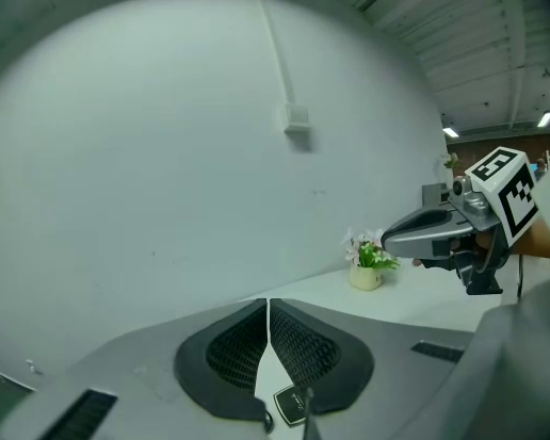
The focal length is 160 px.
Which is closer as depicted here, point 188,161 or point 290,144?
point 188,161

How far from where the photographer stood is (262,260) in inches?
20.46

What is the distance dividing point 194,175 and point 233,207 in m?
0.149

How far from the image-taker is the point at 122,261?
14.06 inches

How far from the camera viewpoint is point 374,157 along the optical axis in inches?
26.73

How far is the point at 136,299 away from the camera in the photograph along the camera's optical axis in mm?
377

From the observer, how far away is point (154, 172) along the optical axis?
0.376 m

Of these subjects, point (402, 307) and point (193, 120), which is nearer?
point (402, 307)

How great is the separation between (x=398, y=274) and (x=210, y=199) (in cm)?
68.4

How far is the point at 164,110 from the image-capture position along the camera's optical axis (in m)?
0.362

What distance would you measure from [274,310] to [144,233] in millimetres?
469

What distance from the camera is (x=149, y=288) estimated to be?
393 millimetres

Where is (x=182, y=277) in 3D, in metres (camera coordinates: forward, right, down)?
(0.430, -0.279, 0.177)

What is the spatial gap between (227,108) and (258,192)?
287 millimetres

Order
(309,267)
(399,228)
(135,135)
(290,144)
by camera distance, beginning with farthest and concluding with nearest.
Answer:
(309,267)
(290,144)
(135,135)
(399,228)

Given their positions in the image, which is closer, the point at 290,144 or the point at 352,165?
the point at 290,144

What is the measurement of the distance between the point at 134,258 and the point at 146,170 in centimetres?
26.1

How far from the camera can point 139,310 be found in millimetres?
379

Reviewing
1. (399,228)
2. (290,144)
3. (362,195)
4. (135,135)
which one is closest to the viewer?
(399,228)

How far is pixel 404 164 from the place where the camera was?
79.2cm

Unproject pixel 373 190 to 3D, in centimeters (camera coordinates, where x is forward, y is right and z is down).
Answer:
(68.9, 46.0, -13.9)

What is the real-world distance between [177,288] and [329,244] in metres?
0.562

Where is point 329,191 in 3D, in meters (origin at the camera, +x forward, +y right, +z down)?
(0.595, 0.209, -0.109)
